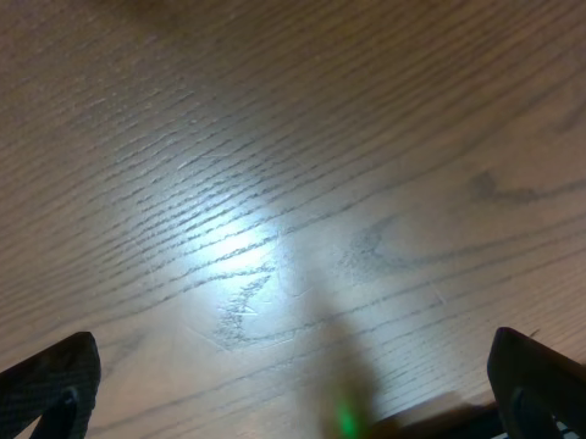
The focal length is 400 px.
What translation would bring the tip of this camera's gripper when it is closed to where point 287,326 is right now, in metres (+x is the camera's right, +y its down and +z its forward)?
(-0.003, 0.032, 0.150)

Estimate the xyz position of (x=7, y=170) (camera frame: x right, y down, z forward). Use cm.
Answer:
(-13.2, -2.3, 18.1)

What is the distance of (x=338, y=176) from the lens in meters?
0.20

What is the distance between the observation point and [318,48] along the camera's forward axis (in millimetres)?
175

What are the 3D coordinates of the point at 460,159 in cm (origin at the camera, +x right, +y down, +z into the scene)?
(8.9, -3.2, 20.9)

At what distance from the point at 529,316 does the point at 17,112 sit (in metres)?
0.32

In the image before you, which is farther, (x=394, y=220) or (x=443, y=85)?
(x=394, y=220)

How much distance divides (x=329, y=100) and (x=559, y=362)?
0.14 meters

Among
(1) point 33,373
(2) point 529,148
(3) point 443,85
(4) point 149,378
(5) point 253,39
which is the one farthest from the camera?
(4) point 149,378

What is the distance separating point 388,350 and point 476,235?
9.6cm

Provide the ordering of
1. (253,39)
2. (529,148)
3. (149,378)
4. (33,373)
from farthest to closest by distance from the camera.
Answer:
(149,378), (529,148), (253,39), (33,373)

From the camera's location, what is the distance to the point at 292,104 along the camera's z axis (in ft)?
0.60

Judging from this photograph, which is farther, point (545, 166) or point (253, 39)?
point (545, 166)

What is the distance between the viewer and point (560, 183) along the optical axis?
0.22 meters

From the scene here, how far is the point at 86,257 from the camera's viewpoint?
0.675 feet

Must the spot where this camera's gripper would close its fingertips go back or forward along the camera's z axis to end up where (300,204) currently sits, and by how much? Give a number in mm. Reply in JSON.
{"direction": "forward", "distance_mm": 113}

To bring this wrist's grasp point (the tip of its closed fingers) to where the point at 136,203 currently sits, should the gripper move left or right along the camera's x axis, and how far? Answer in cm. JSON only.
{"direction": "left", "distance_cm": 7.7}

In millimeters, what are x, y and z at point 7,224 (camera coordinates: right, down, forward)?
(-140, 3, 192)

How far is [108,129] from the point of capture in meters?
0.18

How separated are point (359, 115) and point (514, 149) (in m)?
0.09

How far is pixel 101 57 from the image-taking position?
0.542 feet

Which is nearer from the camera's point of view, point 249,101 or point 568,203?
point 249,101

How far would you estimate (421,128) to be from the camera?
198 mm

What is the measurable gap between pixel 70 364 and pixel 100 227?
12.8cm

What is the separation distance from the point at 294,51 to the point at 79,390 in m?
0.15

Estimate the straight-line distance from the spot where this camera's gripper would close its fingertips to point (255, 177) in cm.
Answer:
11.9

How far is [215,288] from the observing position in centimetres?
22.5
